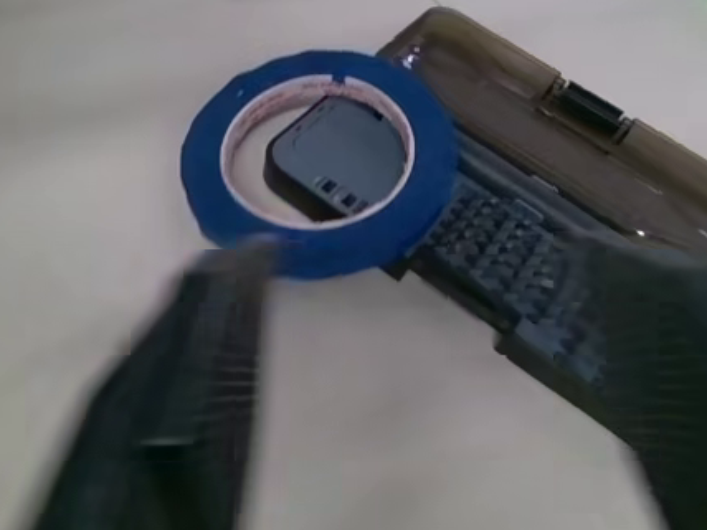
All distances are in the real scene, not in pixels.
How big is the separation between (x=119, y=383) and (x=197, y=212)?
0.19 meters

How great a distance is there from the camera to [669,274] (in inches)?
3.12

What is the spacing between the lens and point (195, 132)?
27.1 centimetres

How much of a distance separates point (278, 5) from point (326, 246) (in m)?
0.18

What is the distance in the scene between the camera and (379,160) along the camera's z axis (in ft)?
0.94

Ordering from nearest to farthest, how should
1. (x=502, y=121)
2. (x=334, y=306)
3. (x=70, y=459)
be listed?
(x=70, y=459) → (x=334, y=306) → (x=502, y=121)

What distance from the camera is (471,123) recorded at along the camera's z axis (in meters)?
0.34

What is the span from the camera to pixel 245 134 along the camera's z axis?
0.29 metres

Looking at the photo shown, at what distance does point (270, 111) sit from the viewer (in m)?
0.29

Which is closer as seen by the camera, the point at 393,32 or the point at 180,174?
the point at 180,174

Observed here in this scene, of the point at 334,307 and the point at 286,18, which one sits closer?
the point at 334,307

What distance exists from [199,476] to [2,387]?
177mm

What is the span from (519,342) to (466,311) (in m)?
0.02

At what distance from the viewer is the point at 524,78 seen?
356mm

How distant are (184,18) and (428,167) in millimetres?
163

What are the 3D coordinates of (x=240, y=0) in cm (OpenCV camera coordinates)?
(-6.3, -14.8, 35.3)

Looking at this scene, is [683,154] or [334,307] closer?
[334,307]

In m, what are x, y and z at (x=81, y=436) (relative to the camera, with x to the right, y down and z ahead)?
(-0.026, 0.016, 0.062)

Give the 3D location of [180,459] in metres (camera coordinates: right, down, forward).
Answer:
(-0.016, 0.018, 0.061)

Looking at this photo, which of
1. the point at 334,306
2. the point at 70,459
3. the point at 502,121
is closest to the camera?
the point at 70,459

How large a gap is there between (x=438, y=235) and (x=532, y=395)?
0.07 meters

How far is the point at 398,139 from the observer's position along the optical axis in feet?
0.96

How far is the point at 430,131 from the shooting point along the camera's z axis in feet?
0.91
